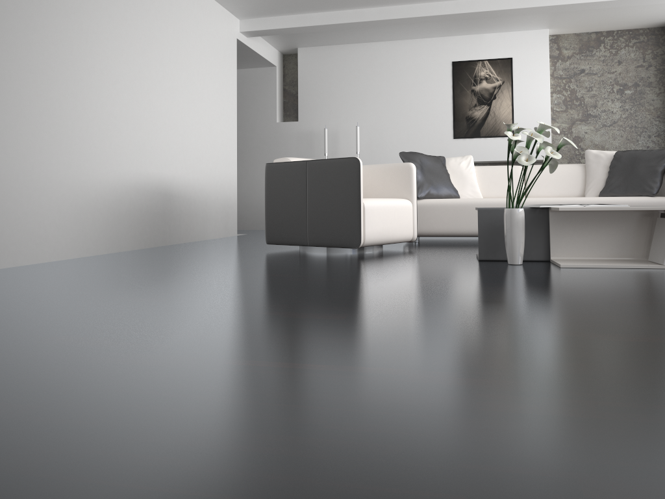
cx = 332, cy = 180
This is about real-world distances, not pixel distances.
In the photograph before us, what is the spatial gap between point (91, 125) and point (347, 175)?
1.83 metres

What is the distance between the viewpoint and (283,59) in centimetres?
822

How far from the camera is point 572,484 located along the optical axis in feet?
2.29

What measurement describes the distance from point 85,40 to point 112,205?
1.19 metres

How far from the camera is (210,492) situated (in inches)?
26.9

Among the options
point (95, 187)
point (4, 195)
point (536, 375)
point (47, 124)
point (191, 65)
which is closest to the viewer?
point (536, 375)

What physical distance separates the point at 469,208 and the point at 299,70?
3817mm

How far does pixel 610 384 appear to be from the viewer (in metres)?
1.08

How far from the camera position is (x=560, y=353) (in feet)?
4.26

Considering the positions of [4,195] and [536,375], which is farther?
[4,195]

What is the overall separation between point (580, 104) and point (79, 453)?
7478 millimetres

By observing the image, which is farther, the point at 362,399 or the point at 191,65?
the point at 191,65

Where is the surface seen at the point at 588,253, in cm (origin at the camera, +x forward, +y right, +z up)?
(324, 145, -41)

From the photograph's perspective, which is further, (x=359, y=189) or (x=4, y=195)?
(x=359, y=189)

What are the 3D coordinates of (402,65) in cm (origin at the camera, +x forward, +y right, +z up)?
(753, 93, 151)

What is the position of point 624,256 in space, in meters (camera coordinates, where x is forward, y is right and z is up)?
(3.20, 1.64, -0.42)

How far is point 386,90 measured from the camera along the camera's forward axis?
757 centimetres

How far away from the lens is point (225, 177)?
6185 mm

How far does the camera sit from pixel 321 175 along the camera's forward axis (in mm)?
3979

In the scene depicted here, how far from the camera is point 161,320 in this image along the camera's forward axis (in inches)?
67.6

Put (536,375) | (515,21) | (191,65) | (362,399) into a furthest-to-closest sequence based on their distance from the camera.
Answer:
(515,21), (191,65), (536,375), (362,399)

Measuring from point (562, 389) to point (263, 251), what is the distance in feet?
11.0

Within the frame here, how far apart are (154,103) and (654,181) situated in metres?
4.20
